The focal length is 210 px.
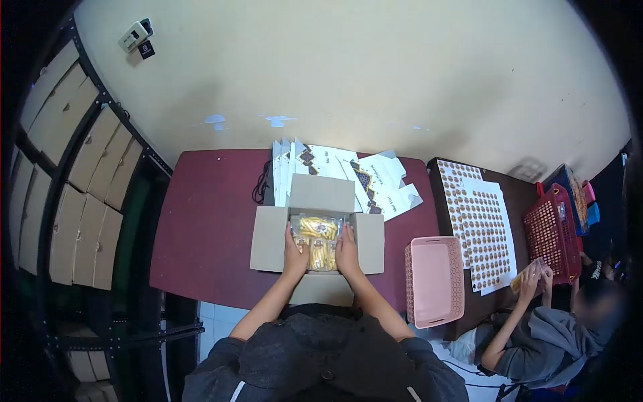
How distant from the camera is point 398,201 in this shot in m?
0.784

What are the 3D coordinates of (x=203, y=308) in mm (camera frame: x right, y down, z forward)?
(-884, 757, 1160)

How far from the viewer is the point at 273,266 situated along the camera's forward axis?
0.531 metres

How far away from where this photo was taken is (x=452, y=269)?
2.198 ft

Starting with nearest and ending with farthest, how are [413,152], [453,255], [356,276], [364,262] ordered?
[356,276]
[364,262]
[453,255]
[413,152]

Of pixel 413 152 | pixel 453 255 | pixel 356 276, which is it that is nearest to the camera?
pixel 356 276

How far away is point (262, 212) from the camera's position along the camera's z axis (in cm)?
59.5

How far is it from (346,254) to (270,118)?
0.540 metres

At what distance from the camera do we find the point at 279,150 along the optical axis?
0.797 meters

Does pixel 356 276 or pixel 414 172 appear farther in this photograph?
pixel 414 172

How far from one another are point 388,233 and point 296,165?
1.443 ft

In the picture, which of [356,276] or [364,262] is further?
[364,262]

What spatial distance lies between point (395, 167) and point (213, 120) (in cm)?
77.0

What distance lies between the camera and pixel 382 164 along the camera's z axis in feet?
2.721

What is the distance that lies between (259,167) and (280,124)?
23.5cm

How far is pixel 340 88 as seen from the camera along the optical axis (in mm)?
705

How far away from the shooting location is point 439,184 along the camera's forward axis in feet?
2.640

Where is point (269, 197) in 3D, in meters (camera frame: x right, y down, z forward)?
(-0.200, -0.025, 0.724)

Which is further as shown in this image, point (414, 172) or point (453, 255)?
point (414, 172)

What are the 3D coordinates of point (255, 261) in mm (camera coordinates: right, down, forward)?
(-196, 161, 538)

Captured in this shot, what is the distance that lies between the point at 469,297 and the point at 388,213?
490 mm

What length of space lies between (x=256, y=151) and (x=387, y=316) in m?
0.825

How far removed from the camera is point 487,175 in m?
0.871
